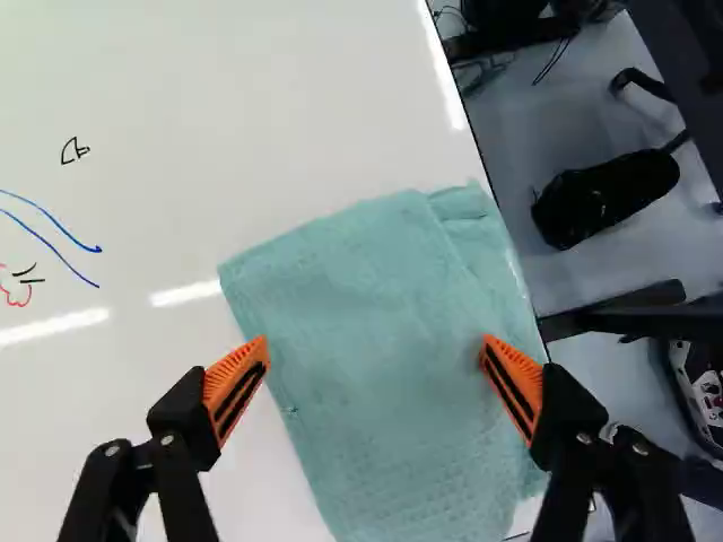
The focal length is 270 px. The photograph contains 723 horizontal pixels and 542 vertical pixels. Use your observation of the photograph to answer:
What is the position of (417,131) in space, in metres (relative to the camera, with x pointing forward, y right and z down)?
(0.223, 0.038, -0.124)

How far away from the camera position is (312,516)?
195 mm

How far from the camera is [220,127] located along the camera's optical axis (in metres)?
0.23

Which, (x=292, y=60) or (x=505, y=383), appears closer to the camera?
(x=505, y=383)

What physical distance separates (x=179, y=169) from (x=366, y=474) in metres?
0.28

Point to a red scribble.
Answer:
(20,297)

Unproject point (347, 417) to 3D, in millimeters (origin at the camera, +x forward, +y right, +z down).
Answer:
(182, -16, 91)

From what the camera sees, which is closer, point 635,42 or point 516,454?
point 516,454

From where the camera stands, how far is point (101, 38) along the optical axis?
0.23 m

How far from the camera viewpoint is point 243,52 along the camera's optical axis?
0.758 feet

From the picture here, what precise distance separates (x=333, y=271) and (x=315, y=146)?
113 millimetres

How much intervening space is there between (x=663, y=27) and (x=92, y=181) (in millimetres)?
770

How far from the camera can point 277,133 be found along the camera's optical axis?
0.22m

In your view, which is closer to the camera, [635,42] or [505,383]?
[505,383]

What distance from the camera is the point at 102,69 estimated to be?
232mm

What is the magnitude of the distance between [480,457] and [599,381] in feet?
3.65

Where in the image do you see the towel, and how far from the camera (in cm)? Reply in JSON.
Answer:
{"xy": [363, 271], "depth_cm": 18.7}

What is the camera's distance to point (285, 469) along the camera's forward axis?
199 millimetres

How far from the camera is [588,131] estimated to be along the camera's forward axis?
41.83 inches
